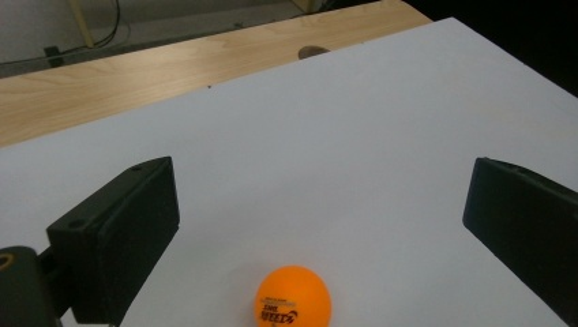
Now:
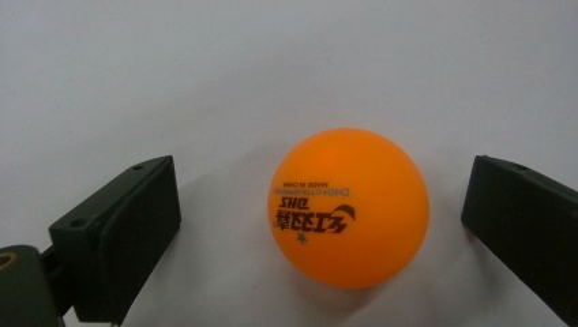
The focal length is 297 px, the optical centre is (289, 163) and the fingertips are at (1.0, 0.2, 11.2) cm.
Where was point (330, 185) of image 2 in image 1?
[287, 301]
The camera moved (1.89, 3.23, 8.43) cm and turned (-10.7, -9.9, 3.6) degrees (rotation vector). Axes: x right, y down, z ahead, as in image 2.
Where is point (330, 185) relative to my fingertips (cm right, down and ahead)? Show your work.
In image 1: (287, 301)
Lens distortion: small
Corrected for the turn = (287, 301) rotated by (10.7, 9.9, -3.6) degrees = (344, 238)
Disparity in y = 238 - 185 = 53 px
Pixels from centre = 238 - 163 = 75 px
Depth = (focal length · move down - pixels from centre · move ahead) / disparity = (297 · 3.23 - 75 · 8.43) / 53 = (959.31 - 632.25) / 53 = 327.06 / 53 = 6.2 cm
Right of the camera = (x - centre x) · depth / focal length = (330 - 289) · 6.2 / 297 = 0.9 cm
Down from the camera = (y - centre y) · depth / focal length = (185 - 163) · 6.2 / 297 = 0.5 cm
From the fingertips = (right, down, depth) - fingertips = (0.9, 0.5, 6.2) - (1.0, 0.2, 11.2) = (-0.1, 0.3, -5.0) cm
Would the fingertips close on that exact spot? maybe
